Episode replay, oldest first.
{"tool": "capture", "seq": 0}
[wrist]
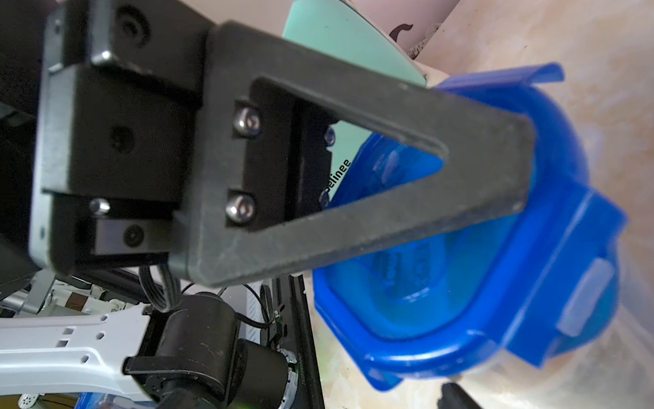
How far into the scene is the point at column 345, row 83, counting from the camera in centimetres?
7.8 cm.
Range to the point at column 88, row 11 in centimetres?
7.5 cm.
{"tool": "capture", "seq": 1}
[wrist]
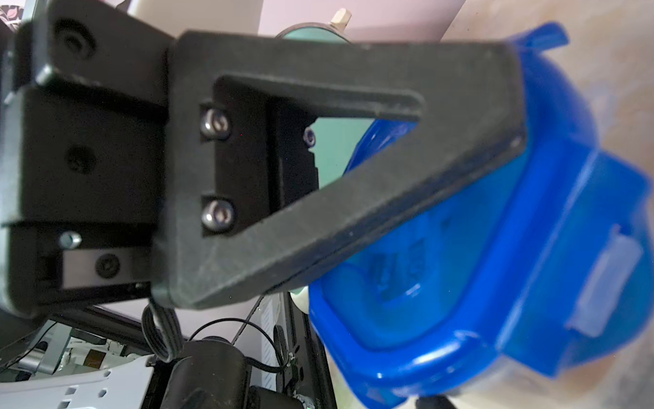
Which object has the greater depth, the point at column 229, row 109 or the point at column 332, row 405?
The point at column 332, row 405.
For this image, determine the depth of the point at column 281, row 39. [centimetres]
7.6 cm.
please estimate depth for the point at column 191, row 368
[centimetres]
25.4 cm.
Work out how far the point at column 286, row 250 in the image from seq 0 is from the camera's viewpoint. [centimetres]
7.9 cm.
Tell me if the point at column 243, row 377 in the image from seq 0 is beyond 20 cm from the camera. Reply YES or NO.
YES.
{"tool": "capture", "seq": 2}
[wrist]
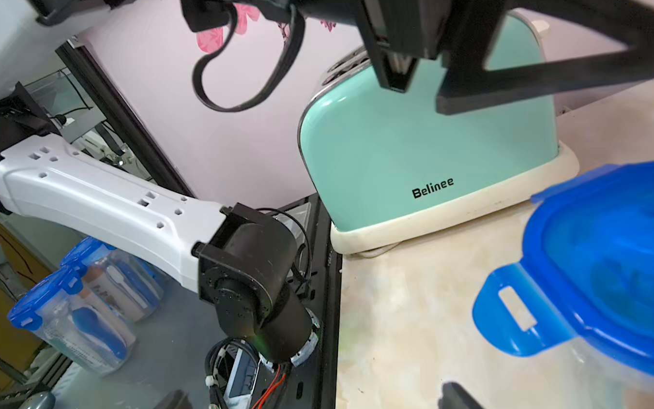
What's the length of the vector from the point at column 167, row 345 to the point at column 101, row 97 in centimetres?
39.2 cm.
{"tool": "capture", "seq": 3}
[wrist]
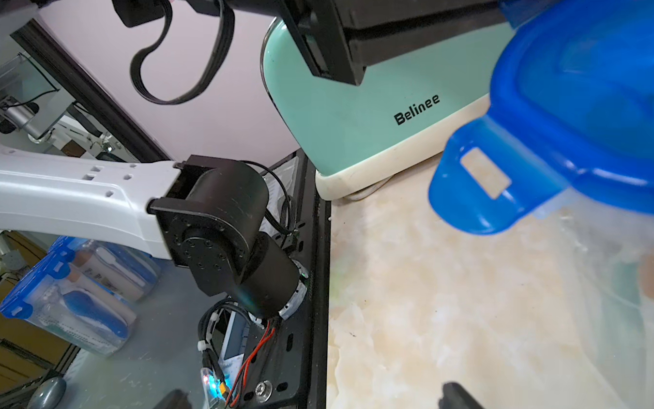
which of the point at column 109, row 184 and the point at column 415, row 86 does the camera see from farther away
The point at column 415, row 86.
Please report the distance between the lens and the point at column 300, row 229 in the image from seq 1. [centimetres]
6.7 cm.
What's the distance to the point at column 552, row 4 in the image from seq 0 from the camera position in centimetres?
30.3 cm.
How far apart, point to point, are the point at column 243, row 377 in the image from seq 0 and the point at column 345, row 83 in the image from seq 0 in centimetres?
28.2 cm.
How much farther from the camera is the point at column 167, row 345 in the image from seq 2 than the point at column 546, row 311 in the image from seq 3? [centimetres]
25.8 cm.
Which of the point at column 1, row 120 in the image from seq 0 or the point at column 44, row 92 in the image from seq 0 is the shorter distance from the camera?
The point at column 44, row 92 in the image from seq 0.
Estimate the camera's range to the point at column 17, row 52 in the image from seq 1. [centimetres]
7.3 cm.
